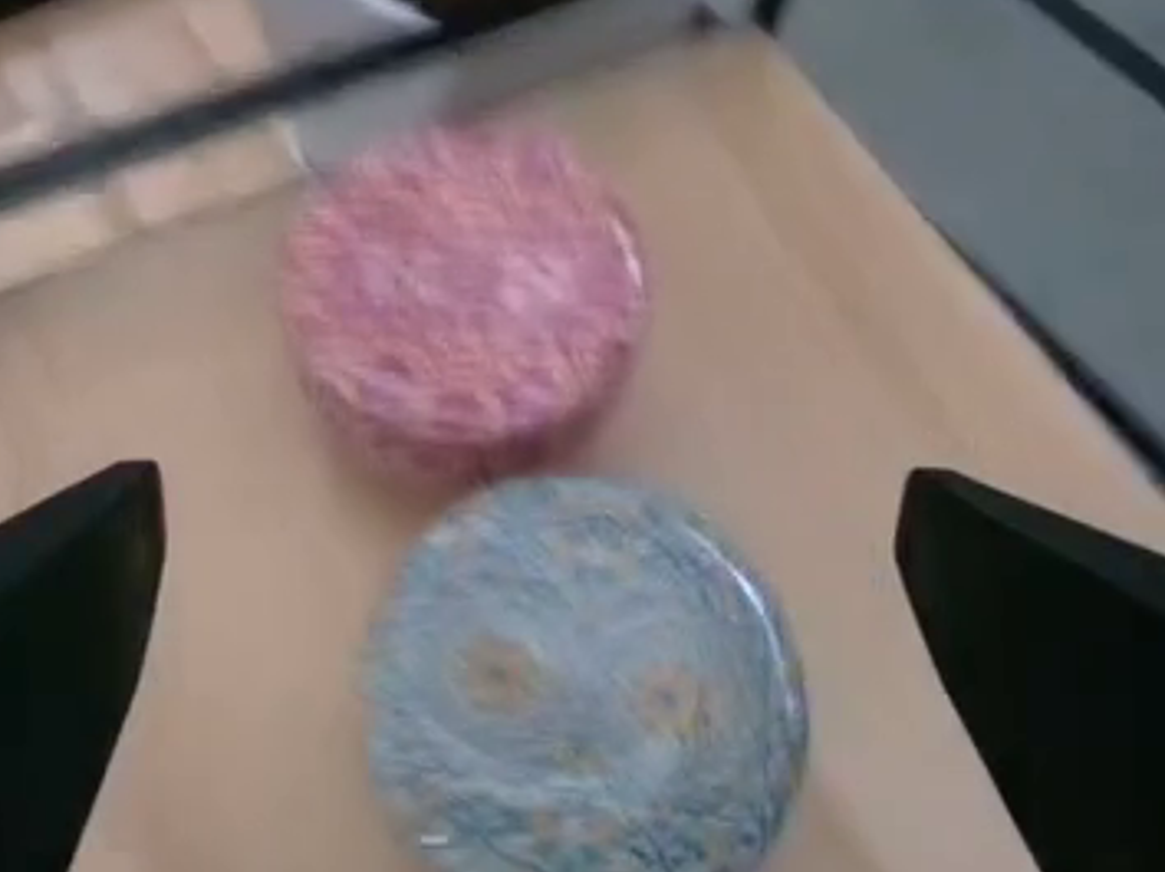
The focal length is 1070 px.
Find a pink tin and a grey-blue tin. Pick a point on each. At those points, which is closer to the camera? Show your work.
Pink tin: pixel (465, 287), depth ≈ 17.4 cm
Grey-blue tin: pixel (587, 686), depth ≈ 14.1 cm
Comparison: 14.1 < 17.4
Closer: grey-blue tin
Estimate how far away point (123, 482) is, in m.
0.100
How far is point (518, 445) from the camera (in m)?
0.171
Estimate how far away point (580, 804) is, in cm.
13.3
